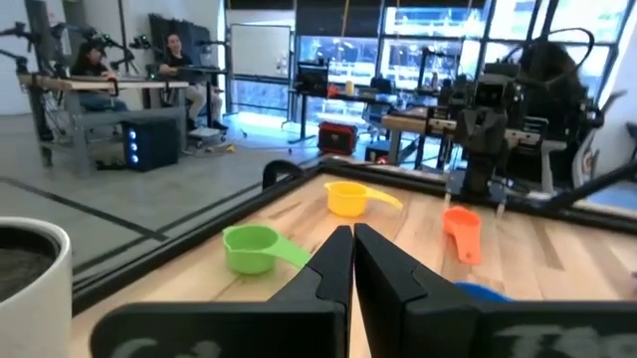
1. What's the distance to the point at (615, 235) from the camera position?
Its depth is about 60.3 centimeters.
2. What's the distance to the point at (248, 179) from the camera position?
Its depth is about 347.6 centimeters.
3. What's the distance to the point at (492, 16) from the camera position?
Its depth is about 385.7 centimeters.
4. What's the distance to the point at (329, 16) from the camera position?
Its depth is about 461.8 centimeters.
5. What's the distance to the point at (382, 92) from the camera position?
Its depth is about 406.4 centimeters.
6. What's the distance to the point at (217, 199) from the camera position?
Its depth is about 290.9 centimeters.
